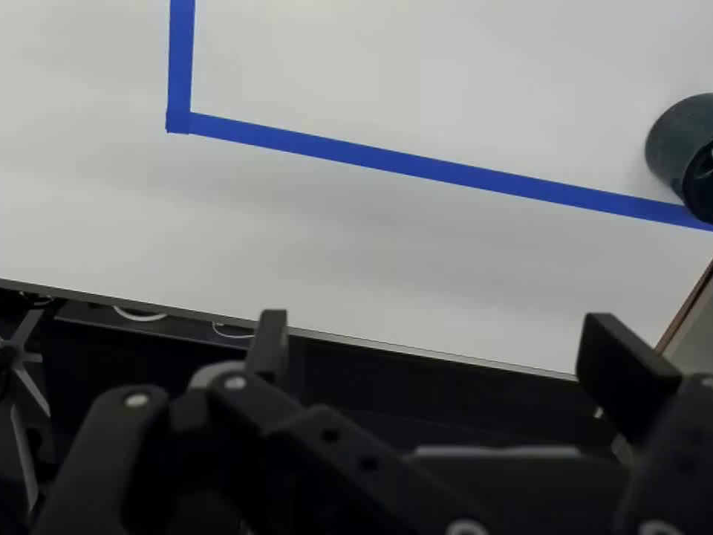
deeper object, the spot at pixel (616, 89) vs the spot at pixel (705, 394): The spot at pixel (616, 89).
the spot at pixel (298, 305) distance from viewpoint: 69.0 cm.
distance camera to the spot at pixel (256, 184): 59.9 cm.
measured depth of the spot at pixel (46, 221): 62.8 cm.
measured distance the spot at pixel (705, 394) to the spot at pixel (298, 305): 59.3 cm.
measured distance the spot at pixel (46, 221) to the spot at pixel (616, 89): 63.4 cm.
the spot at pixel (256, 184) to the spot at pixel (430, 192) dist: 19.1 cm.
